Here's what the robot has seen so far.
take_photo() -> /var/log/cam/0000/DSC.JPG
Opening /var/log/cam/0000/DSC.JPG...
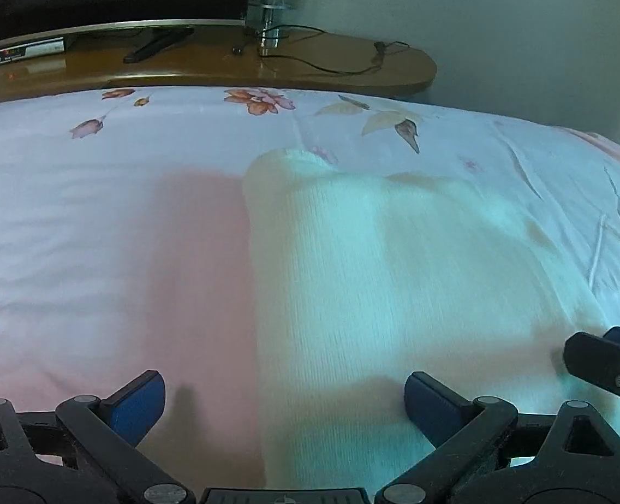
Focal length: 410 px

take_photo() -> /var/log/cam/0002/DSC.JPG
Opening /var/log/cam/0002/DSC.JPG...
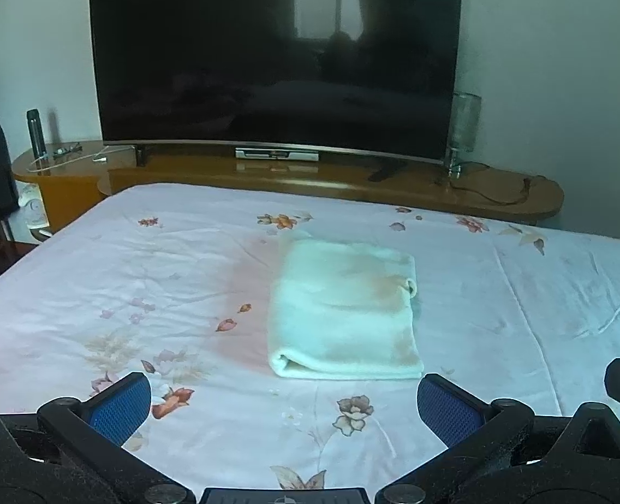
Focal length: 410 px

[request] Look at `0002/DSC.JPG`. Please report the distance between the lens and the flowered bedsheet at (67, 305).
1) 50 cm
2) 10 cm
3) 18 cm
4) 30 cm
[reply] 1) 50 cm
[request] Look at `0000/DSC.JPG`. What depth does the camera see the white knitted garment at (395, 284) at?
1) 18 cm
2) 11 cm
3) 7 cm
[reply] 1) 18 cm
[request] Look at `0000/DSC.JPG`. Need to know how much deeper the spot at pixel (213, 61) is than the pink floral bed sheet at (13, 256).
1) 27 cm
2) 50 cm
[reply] 2) 50 cm
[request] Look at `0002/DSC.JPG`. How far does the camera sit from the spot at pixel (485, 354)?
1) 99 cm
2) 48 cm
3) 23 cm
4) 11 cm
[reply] 2) 48 cm
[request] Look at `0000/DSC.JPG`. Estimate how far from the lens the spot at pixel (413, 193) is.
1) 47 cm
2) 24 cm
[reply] 2) 24 cm
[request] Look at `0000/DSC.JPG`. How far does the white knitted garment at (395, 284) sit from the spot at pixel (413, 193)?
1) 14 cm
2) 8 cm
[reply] 2) 8 cm
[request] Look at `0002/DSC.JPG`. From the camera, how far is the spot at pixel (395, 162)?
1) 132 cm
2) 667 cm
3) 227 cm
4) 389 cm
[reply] 1) 132 cm
